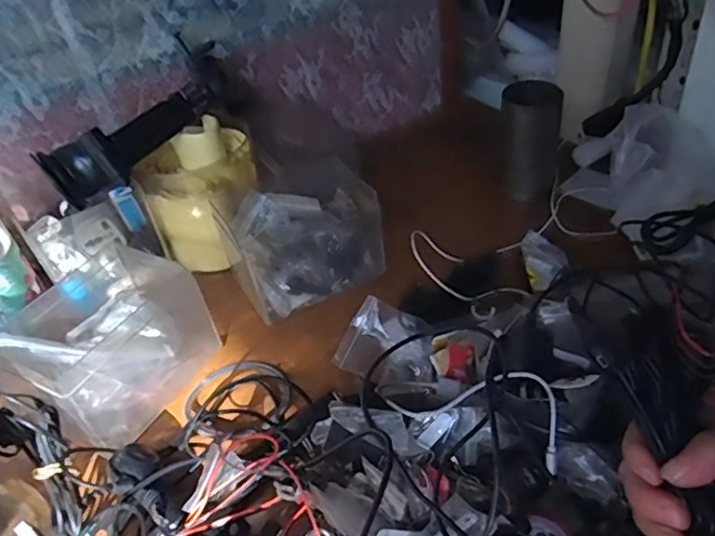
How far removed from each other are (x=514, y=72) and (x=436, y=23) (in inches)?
5.55

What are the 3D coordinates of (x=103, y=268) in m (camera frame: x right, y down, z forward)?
(-0.241, 0.002, 0.581)

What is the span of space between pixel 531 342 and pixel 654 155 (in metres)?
0.290

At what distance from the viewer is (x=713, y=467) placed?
0.250 metres

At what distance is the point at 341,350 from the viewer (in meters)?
0.482

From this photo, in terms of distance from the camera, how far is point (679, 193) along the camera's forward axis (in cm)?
57.9

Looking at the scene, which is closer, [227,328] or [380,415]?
[380,415]

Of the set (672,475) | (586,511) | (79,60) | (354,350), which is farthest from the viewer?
(79,60)

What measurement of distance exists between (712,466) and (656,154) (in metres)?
0.415

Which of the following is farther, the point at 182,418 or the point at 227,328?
the point at 227,328

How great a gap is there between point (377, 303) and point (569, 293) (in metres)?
0.178

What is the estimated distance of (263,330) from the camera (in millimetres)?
552

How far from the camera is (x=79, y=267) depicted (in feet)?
1.888

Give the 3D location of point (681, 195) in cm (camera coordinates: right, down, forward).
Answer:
(33.5, -7.5, 58.1)

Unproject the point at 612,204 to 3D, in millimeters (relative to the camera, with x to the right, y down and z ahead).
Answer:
(280, -70, 623)

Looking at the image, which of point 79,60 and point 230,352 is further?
point 79,60

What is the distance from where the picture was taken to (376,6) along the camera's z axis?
0.742 metres

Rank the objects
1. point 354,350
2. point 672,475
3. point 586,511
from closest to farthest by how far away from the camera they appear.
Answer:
point 672,475 → point 586,511 → point 354,350

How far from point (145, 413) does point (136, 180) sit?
218mm

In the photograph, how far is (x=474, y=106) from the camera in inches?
34.41

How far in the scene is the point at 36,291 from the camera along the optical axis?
0.577m

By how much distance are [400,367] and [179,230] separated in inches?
10.73

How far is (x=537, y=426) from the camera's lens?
0.369 meters
